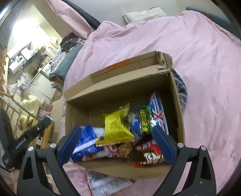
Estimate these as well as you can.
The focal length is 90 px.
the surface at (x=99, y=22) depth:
0.852 meters
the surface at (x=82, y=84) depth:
0.333 meters
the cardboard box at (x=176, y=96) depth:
0.127 meters
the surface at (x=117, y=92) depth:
0.218 meters
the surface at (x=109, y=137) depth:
0.180 meters
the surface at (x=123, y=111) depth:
0.209 meters
